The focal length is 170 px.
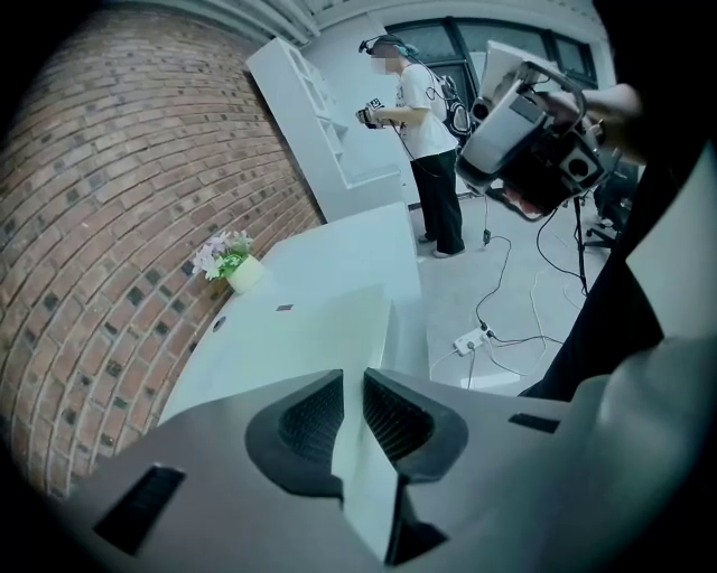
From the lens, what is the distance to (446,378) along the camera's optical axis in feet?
2.290

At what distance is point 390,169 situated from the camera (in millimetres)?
1078

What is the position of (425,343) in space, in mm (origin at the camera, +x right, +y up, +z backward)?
(87, -70, -194)

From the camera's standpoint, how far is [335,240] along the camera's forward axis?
508mm

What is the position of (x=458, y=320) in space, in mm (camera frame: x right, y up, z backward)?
(608, -199, -886)

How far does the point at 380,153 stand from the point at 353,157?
29.0cm

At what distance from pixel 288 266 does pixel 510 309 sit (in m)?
1.168

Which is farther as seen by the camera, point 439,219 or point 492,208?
point 492,208

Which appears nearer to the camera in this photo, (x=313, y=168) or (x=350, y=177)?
(x=313, y=168)

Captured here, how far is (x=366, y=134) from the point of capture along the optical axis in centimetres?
138.9

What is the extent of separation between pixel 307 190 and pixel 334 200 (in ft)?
0.768

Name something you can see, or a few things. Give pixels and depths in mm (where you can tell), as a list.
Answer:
- worktop (370,241): 424 mm
- green folder (326,326)

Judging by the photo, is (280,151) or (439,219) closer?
(280,151)

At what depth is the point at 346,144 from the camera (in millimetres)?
1474

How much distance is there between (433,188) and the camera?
103.3 centimetres

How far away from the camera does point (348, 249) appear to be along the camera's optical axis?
0.433 meters

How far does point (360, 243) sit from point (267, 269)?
13.82 inches

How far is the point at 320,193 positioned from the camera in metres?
1.084
